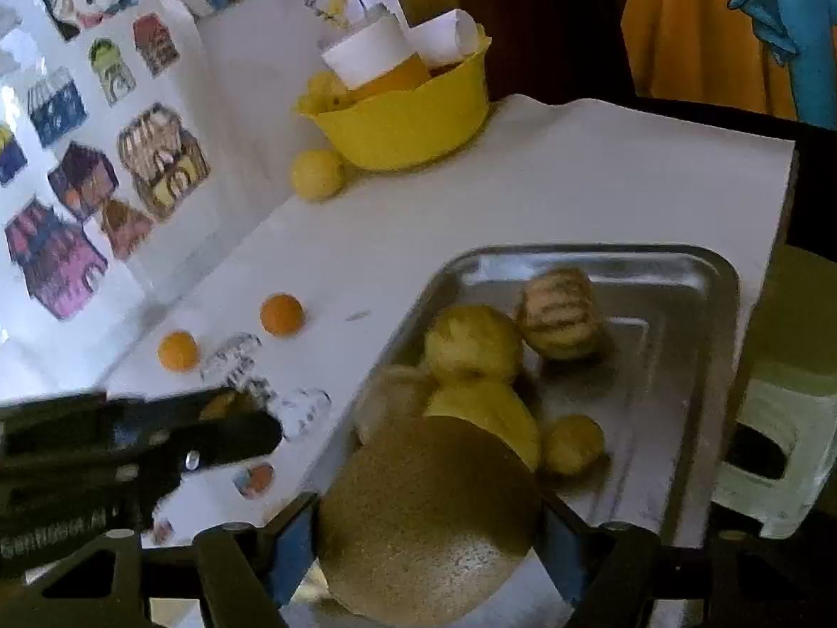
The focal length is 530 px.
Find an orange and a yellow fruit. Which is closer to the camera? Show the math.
Orange: pixel (281, 314), depth ≈ 38.5 cm
Yellow fruit: pixel (490, 403), depth ≈ 22.5 cm
Depths: 22.5 < 38.5
Closer: yellow fruit
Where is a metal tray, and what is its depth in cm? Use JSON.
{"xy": [667, 301], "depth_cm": 28.0}
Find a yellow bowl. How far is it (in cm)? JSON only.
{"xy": [387, 132], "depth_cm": 44.8}
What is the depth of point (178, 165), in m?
0.448
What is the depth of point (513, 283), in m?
0.348
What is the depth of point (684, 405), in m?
0.237
